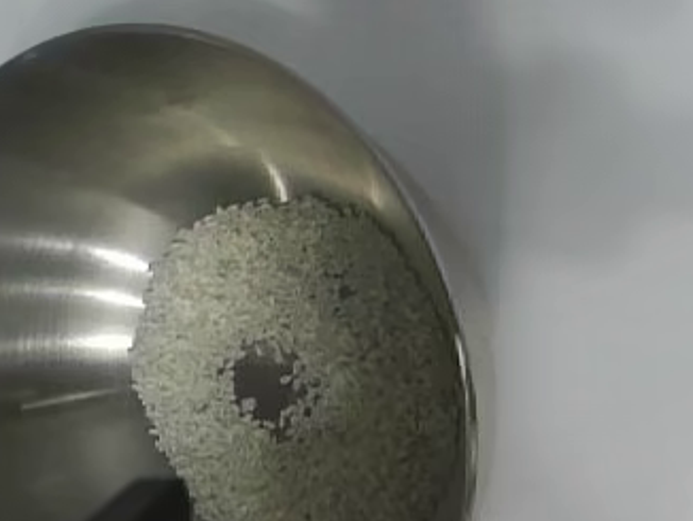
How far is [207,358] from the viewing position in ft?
1.258

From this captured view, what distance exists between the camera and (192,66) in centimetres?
32.0

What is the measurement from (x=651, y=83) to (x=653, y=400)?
97 mm

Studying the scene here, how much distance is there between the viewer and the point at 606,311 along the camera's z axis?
0.332 meters

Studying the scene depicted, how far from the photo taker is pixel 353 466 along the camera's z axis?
35.9cm

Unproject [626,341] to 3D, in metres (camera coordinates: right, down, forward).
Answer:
(0.086, 0.025, 0.329)

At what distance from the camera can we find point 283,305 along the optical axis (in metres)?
0.374

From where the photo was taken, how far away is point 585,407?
0.334m

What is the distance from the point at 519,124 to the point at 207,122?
101 mm

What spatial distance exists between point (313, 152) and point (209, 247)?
0.053 m

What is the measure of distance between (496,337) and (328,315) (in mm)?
58

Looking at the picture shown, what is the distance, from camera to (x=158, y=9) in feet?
1.332

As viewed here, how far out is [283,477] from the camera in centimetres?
37.1

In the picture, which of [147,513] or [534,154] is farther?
[534,154]

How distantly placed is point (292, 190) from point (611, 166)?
10.8cm

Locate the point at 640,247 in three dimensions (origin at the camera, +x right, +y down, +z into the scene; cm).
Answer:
(9.0, -0.4, 32.8)

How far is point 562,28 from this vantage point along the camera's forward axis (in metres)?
0.341

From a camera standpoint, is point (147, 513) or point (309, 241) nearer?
point (147, 513)

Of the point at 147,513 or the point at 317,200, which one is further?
the point at 317,200

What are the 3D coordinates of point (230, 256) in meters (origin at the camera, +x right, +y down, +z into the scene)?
(-0.040, -0.001, 0.381)

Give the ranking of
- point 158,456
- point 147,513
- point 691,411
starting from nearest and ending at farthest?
point 147,513, point 691,411, point 158,456

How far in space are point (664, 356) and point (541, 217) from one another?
0.190 ft

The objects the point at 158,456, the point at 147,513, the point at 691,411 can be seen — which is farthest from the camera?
the point at 158,456
